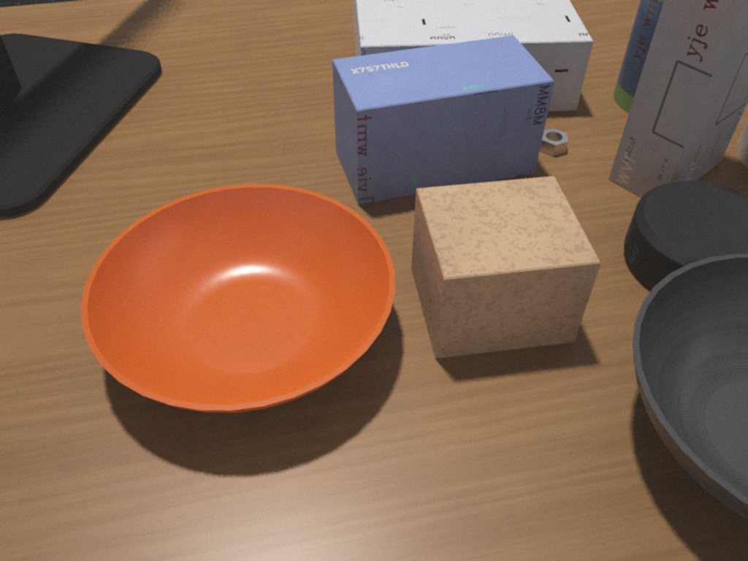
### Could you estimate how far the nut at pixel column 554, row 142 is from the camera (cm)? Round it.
Estimated at 51 centimeters.

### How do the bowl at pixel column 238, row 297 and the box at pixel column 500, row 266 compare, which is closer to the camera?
The box is nearer the lens.

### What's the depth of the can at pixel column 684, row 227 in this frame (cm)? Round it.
41 centimeters, roughly.

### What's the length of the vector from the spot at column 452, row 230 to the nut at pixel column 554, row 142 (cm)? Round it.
My estimate is 19 centimeters.

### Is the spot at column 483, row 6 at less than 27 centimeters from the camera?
No

